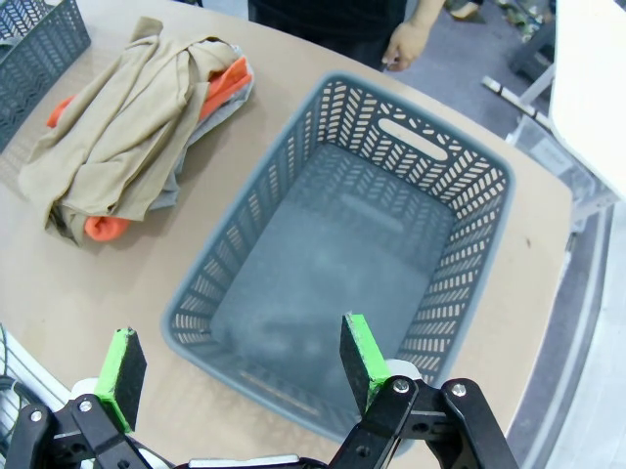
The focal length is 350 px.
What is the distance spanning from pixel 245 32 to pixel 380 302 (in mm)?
456

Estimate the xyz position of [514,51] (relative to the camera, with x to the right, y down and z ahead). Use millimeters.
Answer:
(1296, -1235, 1792)

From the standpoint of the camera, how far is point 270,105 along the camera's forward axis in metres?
0.460

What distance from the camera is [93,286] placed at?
1.240 feet

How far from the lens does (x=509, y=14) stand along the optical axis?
1884mm

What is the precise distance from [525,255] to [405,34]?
47.9cm

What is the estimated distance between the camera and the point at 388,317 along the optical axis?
394 millimetres

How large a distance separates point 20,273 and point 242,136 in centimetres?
36.5

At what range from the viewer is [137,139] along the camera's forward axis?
328mm

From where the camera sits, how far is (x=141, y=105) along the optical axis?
1.108 feet

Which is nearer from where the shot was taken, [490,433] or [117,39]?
[490,433]

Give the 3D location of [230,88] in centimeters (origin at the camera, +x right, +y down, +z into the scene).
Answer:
(-9.0, -17.2, 36.4)

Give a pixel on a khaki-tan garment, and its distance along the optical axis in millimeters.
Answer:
(118, 136), 332 millimeters

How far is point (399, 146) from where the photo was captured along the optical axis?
0.388 metres

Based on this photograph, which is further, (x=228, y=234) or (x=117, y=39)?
(x=117, y=39)

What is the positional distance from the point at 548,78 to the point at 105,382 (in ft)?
6.431

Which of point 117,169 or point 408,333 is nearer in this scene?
point 117,169

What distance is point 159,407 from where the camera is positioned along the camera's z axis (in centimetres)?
35.0
